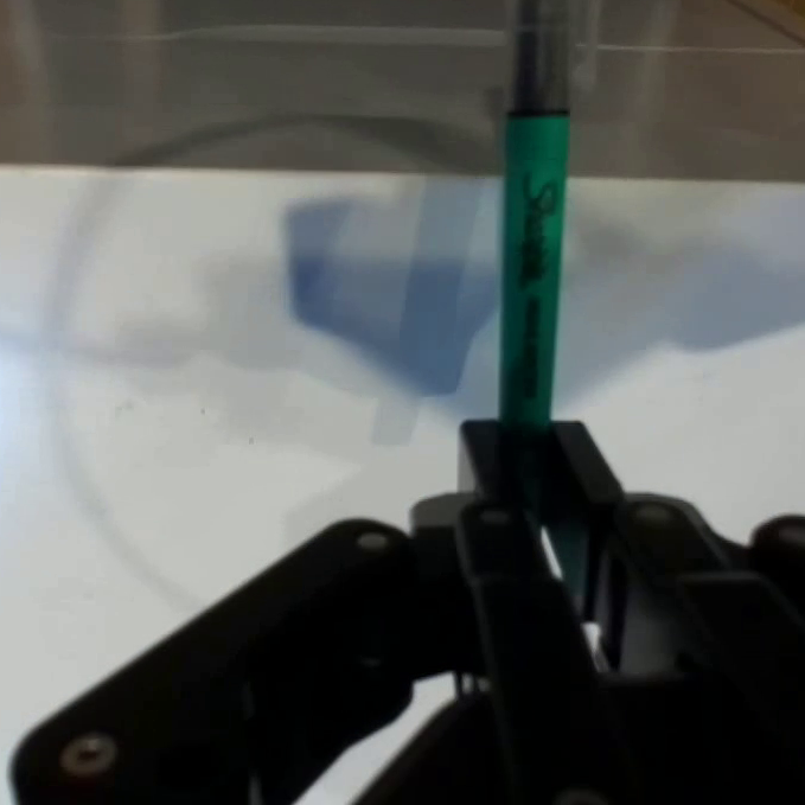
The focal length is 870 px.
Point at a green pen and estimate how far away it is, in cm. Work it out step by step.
Pixel: (543, 133)
Edges: (503, 191), (564, 194)
Size in the image = √((564 − 503)² + (194 − 191)²) = 61 px
Physical size ≈ 1.0 cm
Distance from the camera = focal length × physical size / size in the image = 870 × 1.0 / 61 = 14.3 cm
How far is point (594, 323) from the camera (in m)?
0.195
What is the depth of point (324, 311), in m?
0.188
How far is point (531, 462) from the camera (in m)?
0.161
